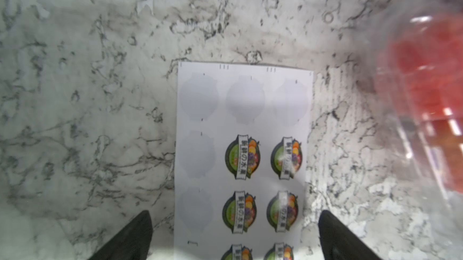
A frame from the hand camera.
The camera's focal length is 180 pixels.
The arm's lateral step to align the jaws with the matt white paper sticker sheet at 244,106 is 0.7 centimetres right.
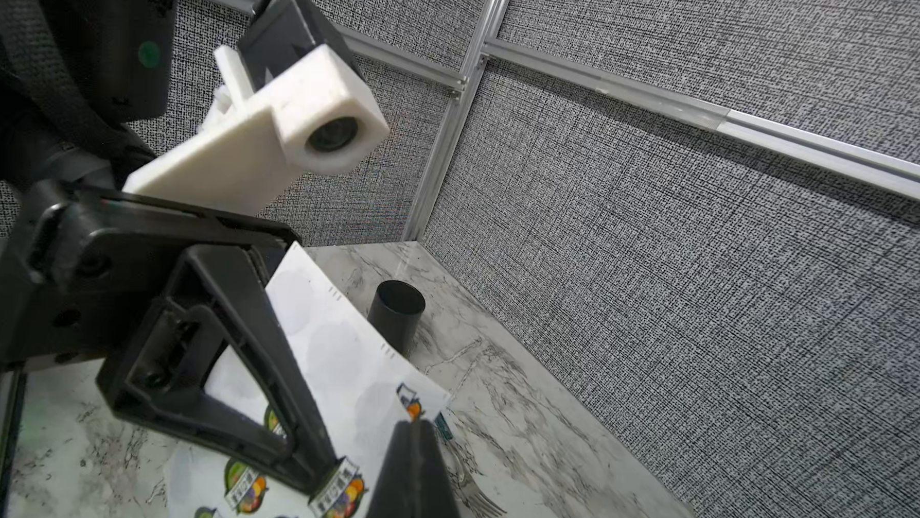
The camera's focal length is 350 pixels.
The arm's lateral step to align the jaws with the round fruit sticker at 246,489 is 5.7 centimetres left.
